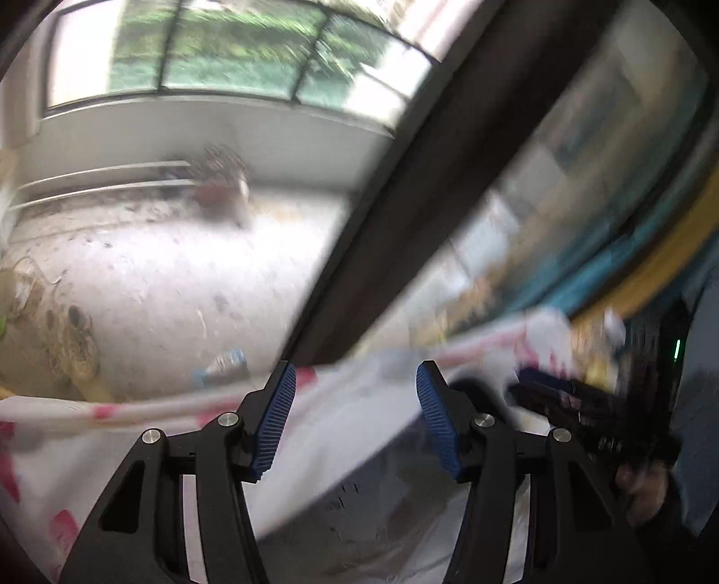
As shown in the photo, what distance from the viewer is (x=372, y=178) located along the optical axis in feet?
0.67

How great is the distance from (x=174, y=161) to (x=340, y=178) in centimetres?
103.3

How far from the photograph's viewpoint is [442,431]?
0.268 feet

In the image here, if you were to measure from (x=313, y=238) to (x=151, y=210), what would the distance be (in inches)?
33.19

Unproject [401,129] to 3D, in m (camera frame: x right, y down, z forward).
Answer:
(0.032, -0.118, 0.171)

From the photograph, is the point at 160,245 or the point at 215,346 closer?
the point at 215,346

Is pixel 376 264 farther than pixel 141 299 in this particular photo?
No

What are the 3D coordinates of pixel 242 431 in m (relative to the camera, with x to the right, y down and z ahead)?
(-0.035, 0.042, 0.072)

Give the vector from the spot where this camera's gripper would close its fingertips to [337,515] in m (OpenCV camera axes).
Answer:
(-0.011, 0.106, 0.004)

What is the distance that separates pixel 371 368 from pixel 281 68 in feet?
5.02

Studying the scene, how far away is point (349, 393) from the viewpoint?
0.19 meters

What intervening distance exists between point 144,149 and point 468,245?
6.803ft

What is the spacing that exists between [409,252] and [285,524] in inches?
8.35

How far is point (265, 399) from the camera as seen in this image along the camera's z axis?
8.7 cm

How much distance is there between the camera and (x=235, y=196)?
1.20 m

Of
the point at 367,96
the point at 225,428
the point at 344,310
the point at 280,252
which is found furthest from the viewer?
the point at 367,96

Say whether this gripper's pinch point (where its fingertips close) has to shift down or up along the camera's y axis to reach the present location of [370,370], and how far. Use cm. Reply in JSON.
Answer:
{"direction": "down", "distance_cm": 2.5}

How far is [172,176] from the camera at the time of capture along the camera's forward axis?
107.8cm

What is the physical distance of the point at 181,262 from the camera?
0.95m

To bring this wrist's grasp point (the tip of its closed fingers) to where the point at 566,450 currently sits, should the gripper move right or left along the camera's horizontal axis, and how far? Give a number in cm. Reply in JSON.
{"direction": "right", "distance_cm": 6.3}

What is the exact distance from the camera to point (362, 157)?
5.251ft

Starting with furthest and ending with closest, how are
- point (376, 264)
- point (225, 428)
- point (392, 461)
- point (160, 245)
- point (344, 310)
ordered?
point (160, 245)
point (344, 310)
point (376, 264)
point (392, 461)
point (225, 428)

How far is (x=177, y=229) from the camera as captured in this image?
1.03 m

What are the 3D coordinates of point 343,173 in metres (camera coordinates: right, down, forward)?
(-0.080, -0.778, 1.665)

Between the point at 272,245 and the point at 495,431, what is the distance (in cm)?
124.9

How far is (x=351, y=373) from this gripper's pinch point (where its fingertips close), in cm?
8.0
